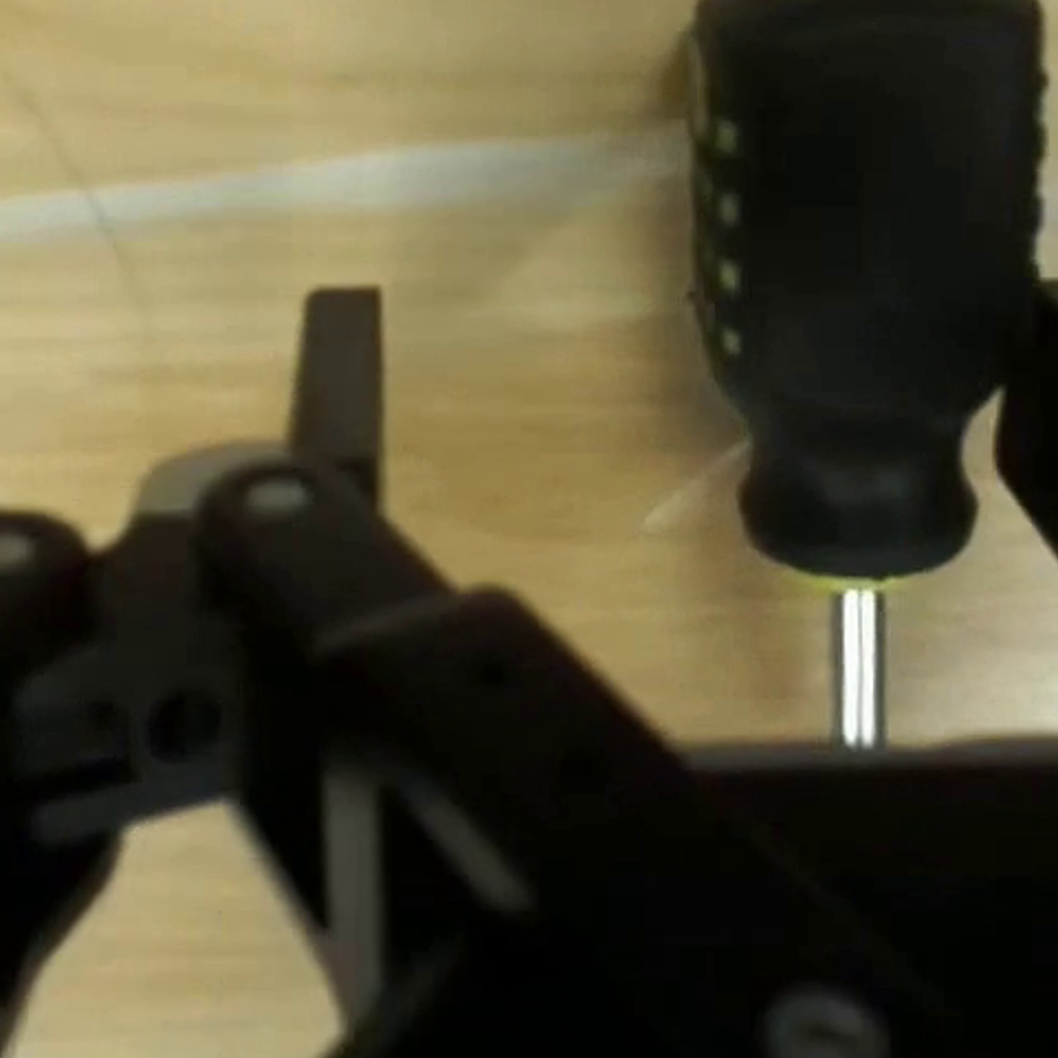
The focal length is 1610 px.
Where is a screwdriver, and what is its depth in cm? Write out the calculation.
Position in the image: (865, 47)
Opposite edges: (707, 349), (1012, 349)
Span in the image = 1012 - 707 = 305 px
Real span: about 3.1 cm
Depth = focal length * real span / span in the image = 1610 * 3.1 / 305 = 16.4 cm
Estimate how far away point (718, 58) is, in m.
0.16
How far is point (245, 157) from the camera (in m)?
0.19
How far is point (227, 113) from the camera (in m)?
0.19
